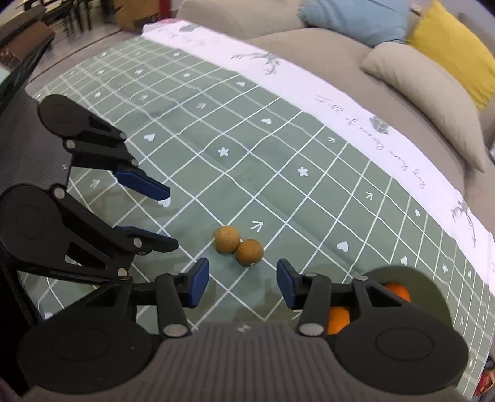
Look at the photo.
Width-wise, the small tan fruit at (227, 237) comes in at 25mm.
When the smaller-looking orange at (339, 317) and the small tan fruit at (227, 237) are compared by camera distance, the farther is the small tan fruit.
